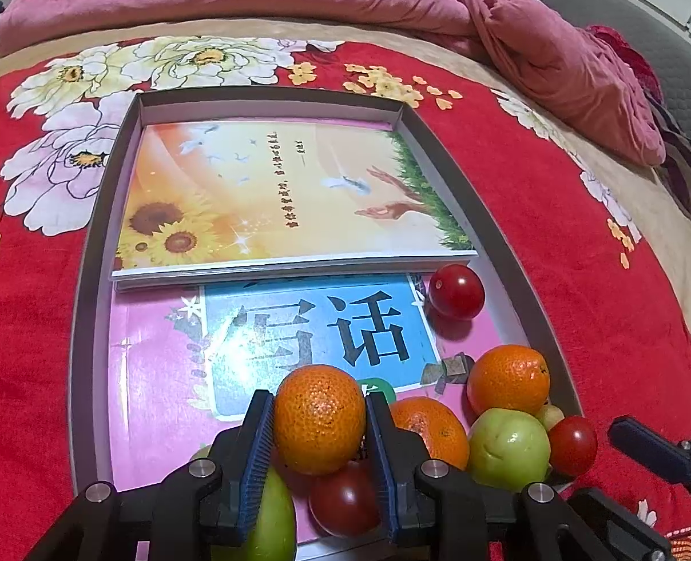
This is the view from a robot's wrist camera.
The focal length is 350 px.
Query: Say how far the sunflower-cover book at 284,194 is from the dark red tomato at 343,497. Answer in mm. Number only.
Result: 164
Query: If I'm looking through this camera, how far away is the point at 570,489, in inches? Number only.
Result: 5.8
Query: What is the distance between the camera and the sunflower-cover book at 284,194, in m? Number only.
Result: 0.204
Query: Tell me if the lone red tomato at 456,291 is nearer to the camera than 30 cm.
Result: Yes.
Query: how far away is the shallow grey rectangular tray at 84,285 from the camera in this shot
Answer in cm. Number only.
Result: 12.1
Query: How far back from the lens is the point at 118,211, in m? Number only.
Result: 0.164
